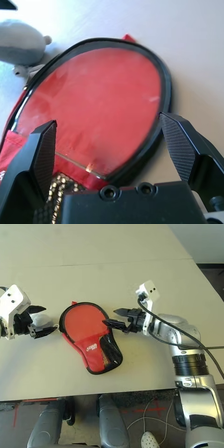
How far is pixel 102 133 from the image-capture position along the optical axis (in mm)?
186

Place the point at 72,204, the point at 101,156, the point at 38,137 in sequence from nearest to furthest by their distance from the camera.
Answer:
the point at 72,204, the point at 38,137, the point at 101,156

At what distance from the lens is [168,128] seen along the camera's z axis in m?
0.119

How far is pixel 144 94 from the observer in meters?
0.197

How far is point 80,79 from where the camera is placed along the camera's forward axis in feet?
0.749

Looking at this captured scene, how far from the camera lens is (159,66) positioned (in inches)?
8.20

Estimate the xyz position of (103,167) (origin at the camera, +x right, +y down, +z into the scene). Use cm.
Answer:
(-0.8, 5.0, 16.7)

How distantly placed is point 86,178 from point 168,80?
0.421 ft

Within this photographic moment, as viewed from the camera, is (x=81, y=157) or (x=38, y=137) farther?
(x=81, y=157)

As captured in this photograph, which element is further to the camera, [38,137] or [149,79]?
[149,79]

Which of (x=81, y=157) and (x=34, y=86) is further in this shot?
(x=34, y=86)

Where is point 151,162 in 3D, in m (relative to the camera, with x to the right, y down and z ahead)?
(0.038, 0.048, 0.175)

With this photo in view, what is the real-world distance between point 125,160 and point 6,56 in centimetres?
21.2

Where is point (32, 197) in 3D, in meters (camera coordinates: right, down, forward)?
(-0.037, 0.039, 0.083)

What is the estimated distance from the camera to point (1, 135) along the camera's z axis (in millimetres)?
225

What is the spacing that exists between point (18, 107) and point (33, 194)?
0.584 ft

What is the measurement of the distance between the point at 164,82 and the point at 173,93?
16 mm

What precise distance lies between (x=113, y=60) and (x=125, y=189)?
0.191 m

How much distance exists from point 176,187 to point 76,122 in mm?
150

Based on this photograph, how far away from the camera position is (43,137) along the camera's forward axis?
97 millimetres

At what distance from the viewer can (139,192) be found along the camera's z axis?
6.3cm

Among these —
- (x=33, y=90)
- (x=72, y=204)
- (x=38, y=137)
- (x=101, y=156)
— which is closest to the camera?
(x=72, y=204)

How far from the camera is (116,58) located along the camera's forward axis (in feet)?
0.761
